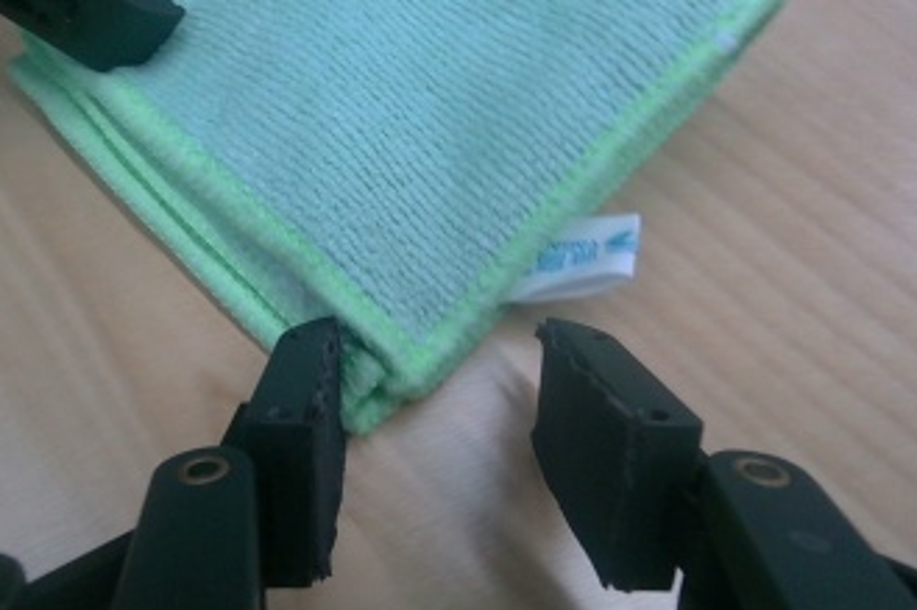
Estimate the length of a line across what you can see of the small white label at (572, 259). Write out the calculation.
True size ≈ 1.3 cm
Opposite edges: (569, 228), (577, 297)
Apparent size = √((577 - 569)² + (297 - 228)²) = 69 px
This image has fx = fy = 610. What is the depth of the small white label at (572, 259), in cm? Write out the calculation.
Distance from the camera = focal length · true size / apparent size = 610 · 1.3 / 69 = 11.5 cm
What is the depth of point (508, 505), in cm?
10.6
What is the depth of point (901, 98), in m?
0.146
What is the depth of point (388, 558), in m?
0.102
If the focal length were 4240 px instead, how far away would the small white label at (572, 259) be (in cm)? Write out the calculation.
Distance from the camera = focal length · true size / apparent size = 4240 · 1.3 / 69 = 79.9 cm
